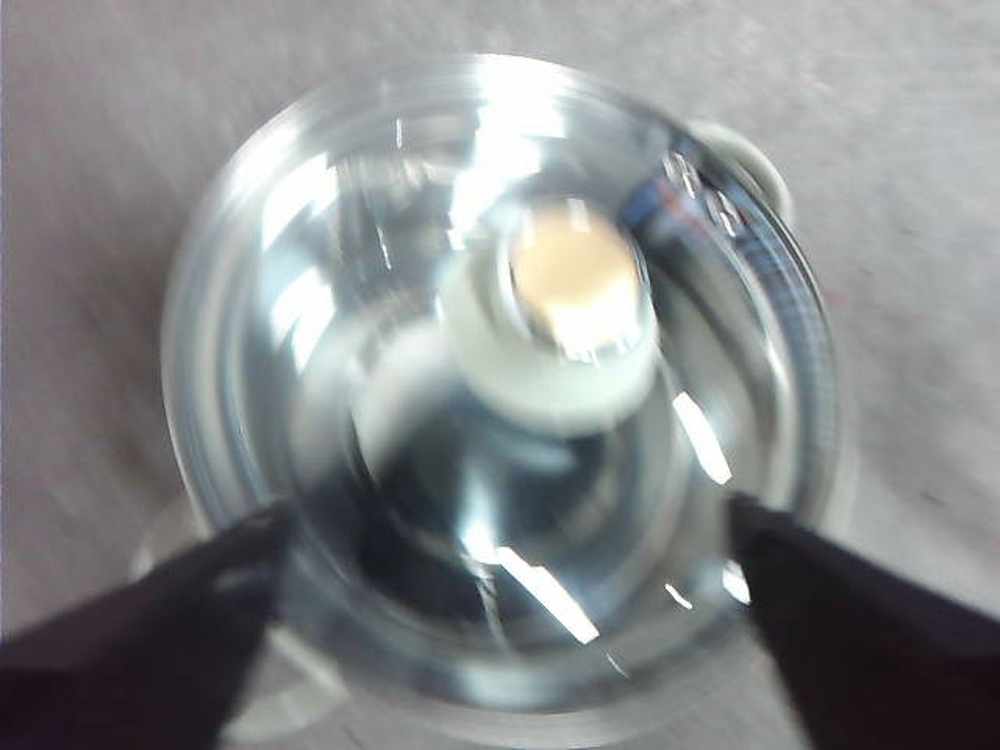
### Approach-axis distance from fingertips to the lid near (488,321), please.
8.7 cm

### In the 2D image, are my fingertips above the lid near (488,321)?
no

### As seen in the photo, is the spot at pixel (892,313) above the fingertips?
yes

